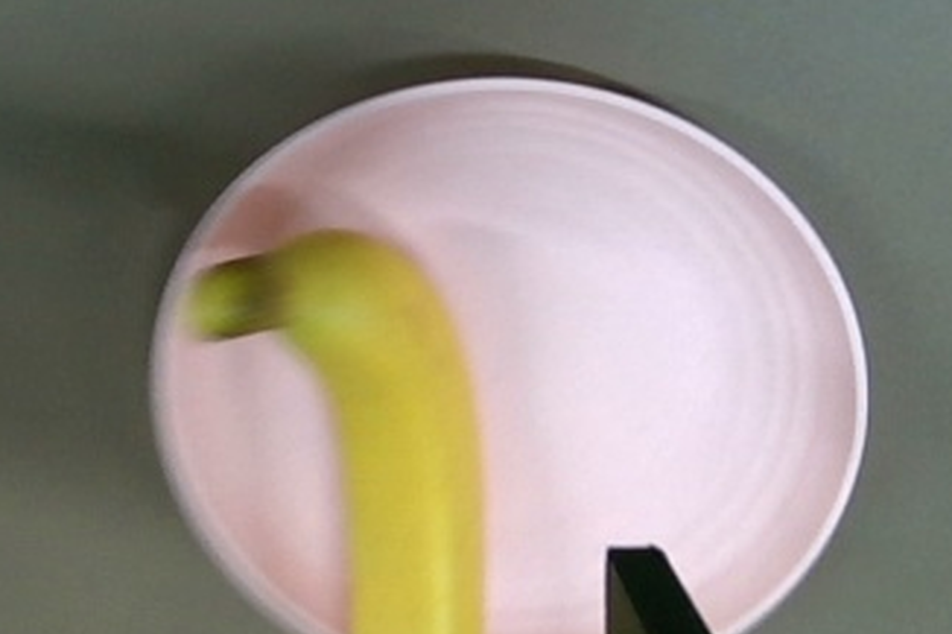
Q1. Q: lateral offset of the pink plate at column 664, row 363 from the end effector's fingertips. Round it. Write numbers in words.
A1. Ten centimetres right.

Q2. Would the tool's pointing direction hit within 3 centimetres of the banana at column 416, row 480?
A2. No.

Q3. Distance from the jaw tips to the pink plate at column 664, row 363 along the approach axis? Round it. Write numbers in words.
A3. Sixteen centimetres.

